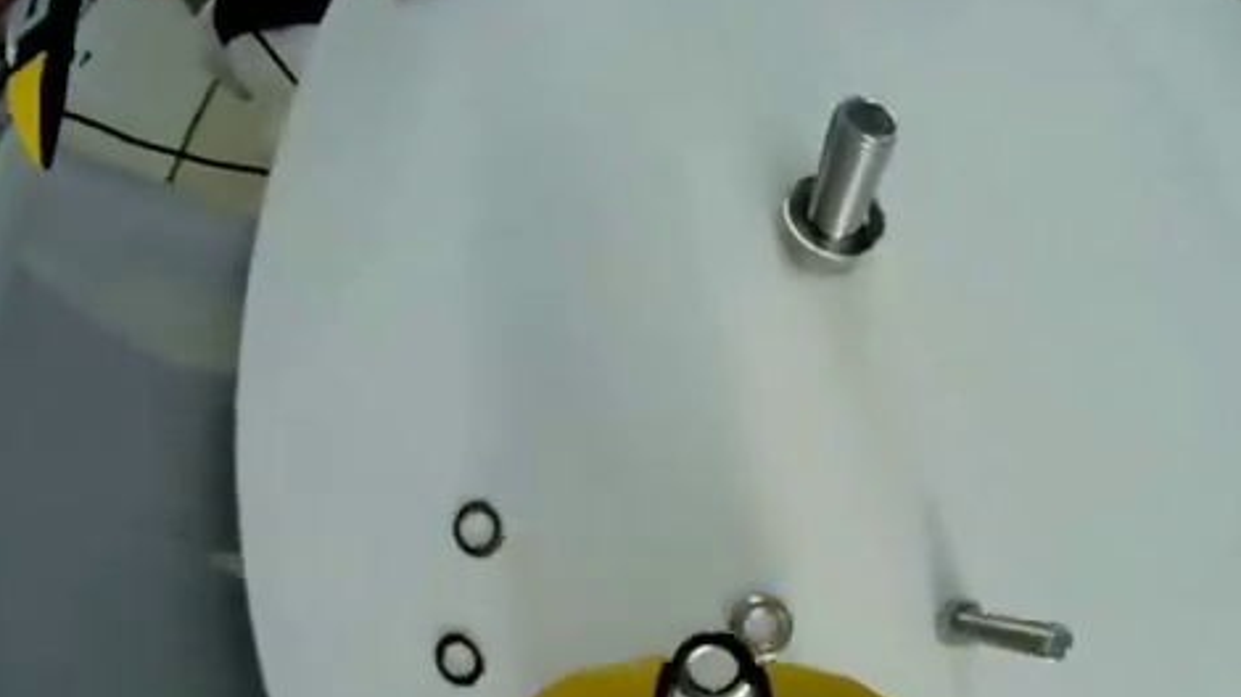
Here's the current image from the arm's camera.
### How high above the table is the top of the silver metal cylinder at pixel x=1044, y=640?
About 5.8 cm.

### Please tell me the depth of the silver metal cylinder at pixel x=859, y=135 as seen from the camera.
About 13.0 cm.

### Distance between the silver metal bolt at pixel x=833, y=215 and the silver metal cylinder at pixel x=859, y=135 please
About 3.6 cm.

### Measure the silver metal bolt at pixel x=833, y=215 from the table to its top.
About 6.5 cm.

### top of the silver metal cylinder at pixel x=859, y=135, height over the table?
About 6.5 cm.

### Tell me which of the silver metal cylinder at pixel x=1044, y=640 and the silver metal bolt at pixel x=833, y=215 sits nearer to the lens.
The silver metal cylinder.

